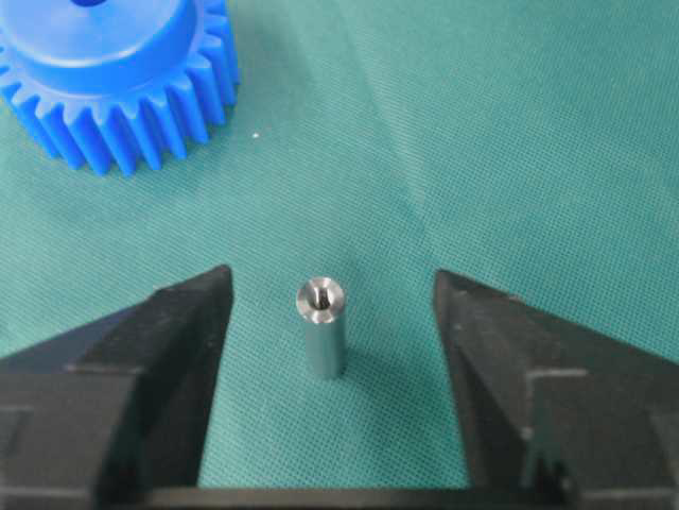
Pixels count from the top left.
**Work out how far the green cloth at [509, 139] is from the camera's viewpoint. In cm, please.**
23.9 centimetres from the camera.

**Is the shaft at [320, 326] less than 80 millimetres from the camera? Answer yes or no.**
No

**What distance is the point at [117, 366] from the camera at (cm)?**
9.6 centimetres, roughly.

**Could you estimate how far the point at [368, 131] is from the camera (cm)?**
24.1 centimetres from the camera.

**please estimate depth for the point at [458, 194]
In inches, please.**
9.0 inches, roughly.

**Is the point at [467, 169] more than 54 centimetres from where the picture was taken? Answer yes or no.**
No

